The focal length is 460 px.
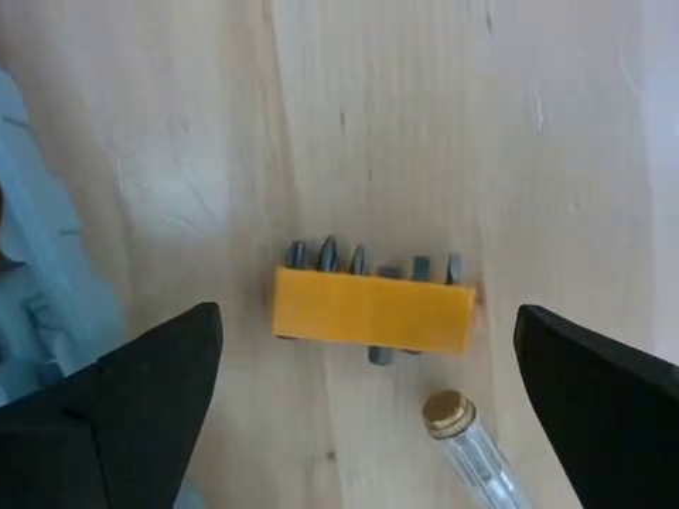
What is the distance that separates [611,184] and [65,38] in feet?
0.474

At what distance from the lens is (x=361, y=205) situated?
4.73 inches

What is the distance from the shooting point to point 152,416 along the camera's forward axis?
7.5cm

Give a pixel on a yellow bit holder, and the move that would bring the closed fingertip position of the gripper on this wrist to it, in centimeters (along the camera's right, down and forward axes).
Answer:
(372, 307), offset (-0.2, -0.5, 0.4)

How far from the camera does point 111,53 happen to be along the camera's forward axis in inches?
4.43

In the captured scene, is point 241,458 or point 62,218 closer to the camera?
point 62,218

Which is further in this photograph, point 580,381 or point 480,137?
point 480,137

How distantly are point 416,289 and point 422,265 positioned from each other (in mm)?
11

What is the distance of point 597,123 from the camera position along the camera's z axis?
119mm

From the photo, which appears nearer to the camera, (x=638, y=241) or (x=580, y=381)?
(x=580, y=381)

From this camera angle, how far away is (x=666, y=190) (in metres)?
0.123

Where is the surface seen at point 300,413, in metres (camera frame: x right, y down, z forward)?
(-0.011, 0.044, 0.127)

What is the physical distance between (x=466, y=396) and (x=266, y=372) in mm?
55

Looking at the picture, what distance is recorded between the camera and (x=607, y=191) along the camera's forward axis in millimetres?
122

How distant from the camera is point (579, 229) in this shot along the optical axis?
12.3 centimetres

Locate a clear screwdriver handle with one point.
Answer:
(467, 439)

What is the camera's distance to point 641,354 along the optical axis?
81 mm

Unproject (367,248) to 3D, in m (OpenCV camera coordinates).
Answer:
(0.007, -0.002, 0.122)

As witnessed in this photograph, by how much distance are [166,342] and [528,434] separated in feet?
0.341
